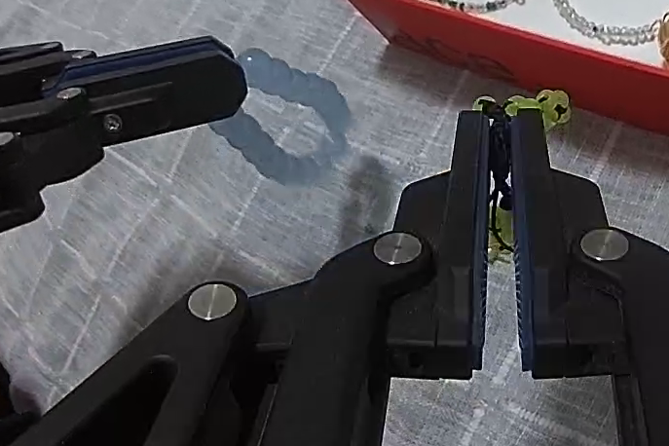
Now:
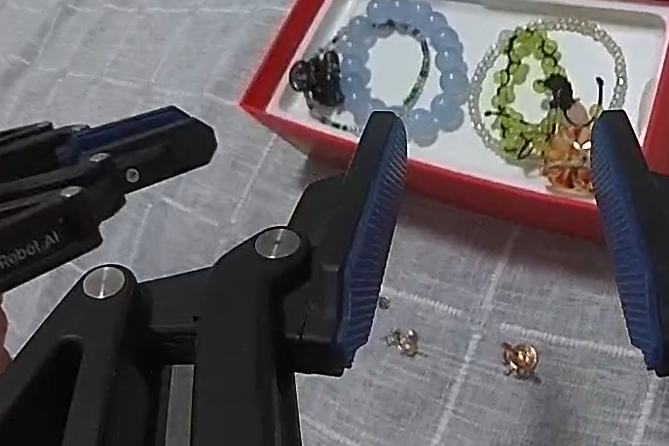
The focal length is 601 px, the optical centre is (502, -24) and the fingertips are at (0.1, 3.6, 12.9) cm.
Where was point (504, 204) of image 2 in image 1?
[618, 88]
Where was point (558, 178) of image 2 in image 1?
out of view
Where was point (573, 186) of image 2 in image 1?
out of view
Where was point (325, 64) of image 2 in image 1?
out of view
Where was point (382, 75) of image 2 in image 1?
out of view
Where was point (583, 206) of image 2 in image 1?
out of view
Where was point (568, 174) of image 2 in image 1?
out of view
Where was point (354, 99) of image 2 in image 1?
out of view
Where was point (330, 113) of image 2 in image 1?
out of view
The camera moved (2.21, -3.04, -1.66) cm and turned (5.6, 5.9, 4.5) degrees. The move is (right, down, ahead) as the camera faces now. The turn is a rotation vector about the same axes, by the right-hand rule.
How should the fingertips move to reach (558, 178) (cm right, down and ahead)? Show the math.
Same point in image 1: out of view, so can't triangulate
Depth ≈ 20.7 cm
Right of the camera ≈ 2.0 cm
Down from the camera ≈ 7.3 cm
Offset = (right, down, depth) − fingertips = (2.0, 7.3, 20.7) − (0.1, 3.6, 12.9) = (1.9, 3.7, 7.8) cm
Between the fingers? no
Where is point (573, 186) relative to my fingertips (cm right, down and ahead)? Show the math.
Same point in image 1: out of view, so can't triangulate
Depth ≈ 20.6 cm
Right of the camera ≈ 2.5 cm
Down from the camera ≈ 7.6 cm
Offset = (right, down, depth) − fingertips = (2.5, 7.6, 20.6) − (0.1, 3.6, 12.9) = (2.4, 4.0, 7.7) cm
Between the fingers? no
